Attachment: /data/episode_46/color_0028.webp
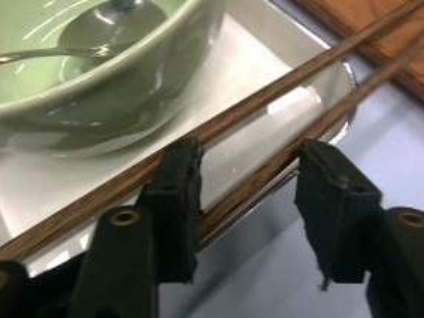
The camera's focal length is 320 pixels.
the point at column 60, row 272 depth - 6.5 cm.
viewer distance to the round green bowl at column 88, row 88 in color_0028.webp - 7.1 cm.
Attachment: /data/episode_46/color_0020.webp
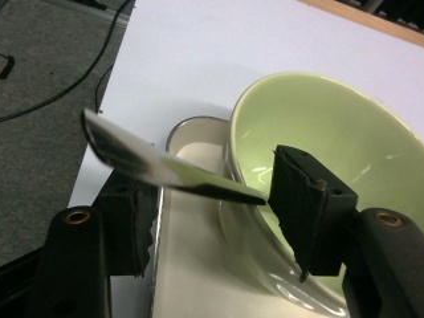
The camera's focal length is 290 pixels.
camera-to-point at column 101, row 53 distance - 101.7 cm.
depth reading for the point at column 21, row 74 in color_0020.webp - 85.3 cm.
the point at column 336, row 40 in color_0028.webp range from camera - 14.5 cm.
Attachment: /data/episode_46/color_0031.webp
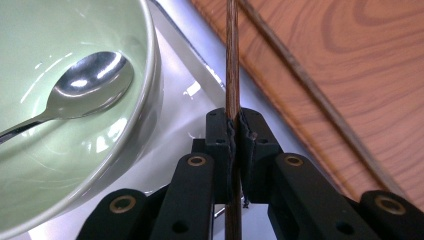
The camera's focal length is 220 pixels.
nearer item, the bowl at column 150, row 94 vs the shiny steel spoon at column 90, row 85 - The bowl.
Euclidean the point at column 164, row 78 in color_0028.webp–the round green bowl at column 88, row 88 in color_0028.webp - 2.3 cm.
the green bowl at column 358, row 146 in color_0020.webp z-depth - 17.7 cm.
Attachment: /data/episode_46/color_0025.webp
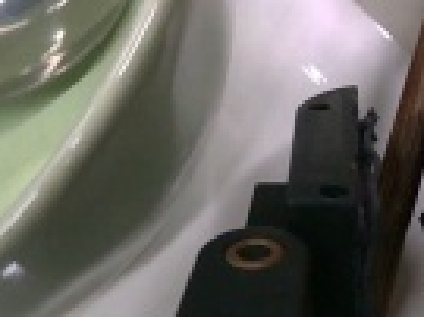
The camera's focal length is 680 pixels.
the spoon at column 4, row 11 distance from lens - 13.2 cm.
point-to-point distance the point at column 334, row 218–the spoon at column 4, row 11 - 8.4 cm.
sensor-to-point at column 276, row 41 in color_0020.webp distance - 29.6 cm.
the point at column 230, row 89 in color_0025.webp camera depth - 13.6 cm.
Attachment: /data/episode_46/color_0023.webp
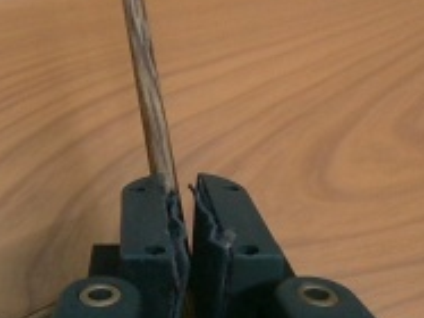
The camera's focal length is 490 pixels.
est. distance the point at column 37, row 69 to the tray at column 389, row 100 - 12.8 cm.
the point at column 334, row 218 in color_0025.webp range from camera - 7.4 cm.
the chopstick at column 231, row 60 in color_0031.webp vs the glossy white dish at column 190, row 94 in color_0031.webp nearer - The chopstick.
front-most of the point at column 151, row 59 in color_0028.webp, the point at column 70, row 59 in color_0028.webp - The point at column 151, row 59 in color_0028.webp.
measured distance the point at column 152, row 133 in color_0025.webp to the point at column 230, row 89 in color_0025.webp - 5.3 cm.
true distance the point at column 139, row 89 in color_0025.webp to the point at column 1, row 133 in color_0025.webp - 7.8 cm.
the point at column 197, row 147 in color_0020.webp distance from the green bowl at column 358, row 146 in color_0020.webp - 9.7 cm.
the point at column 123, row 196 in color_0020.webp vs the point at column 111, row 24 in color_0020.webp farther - The point at column 111, row 24 in color_0020.webp.
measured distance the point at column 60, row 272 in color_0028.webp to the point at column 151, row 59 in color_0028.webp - 5.0 cm.
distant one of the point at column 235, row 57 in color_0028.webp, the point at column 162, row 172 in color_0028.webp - The point at column 235, row 57 in color_0028.webp.
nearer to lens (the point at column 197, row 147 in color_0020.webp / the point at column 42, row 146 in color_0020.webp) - The point at column 197, row 147 in color_0020.webp.
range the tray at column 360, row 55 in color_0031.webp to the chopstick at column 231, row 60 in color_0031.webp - 8.2 cm.
